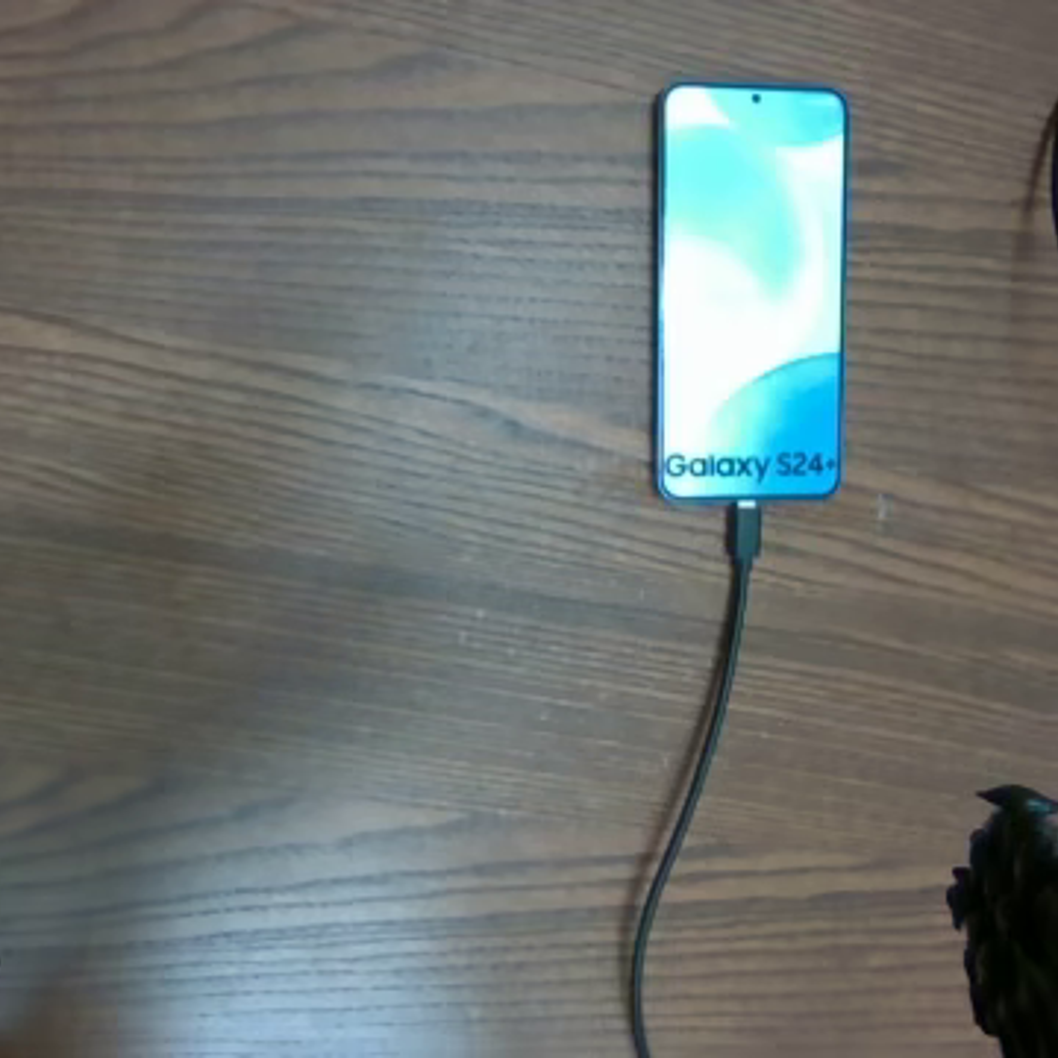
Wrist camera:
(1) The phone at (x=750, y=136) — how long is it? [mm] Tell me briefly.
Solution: At full length, the phone at (x=750, y=136) measures close to 156 mm.
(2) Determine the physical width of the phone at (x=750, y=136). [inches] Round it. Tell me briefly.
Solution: Width-wise, the phone at (x=750, y=136) comes in at 3 in.
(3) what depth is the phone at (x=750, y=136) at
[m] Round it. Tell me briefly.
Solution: The phone at (x=750, y=136) lies at roughly 0.36 m from the camera.
